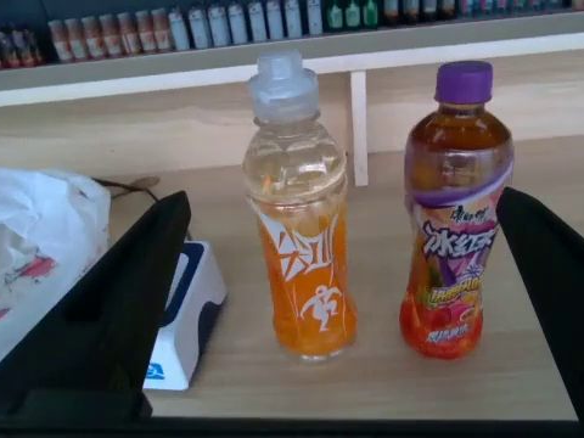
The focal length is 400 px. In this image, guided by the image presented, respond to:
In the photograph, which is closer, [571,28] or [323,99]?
[571,28]

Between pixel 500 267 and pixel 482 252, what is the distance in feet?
0.535

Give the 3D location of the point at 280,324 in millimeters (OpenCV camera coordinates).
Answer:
(-8, 81, 308)

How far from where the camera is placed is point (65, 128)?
0.641m

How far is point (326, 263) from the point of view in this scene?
0.266 m

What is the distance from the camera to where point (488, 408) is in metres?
0.280

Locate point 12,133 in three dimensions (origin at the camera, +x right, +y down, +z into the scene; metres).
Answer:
(-0.437, -0.135, 0.651)

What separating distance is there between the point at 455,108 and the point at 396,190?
0.312m

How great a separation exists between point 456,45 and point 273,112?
33.4 cm

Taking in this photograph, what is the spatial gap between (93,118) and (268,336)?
470mm

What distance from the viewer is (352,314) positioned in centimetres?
31.2

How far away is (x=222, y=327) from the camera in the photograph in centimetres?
37.5

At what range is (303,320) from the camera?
289mm

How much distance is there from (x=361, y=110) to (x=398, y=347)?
0.288 meters

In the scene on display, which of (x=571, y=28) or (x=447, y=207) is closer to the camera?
(x=447, y=207)

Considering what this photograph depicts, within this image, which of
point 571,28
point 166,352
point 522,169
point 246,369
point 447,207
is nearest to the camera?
point 447,207

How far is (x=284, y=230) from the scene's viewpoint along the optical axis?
24.6 centimetres

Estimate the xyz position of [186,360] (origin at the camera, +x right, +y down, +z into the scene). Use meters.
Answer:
(-0.081, 0.109, 0.313)

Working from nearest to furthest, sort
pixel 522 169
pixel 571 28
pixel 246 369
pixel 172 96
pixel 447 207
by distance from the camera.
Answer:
pixel 447 207 → pixel 246 369 → pixel 571 28 → pixel 522 169 → pixel 172 96

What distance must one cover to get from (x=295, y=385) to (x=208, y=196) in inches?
13.30

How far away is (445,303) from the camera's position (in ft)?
0.907

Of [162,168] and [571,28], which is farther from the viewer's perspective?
[162,168]

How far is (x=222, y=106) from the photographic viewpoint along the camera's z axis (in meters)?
0.604
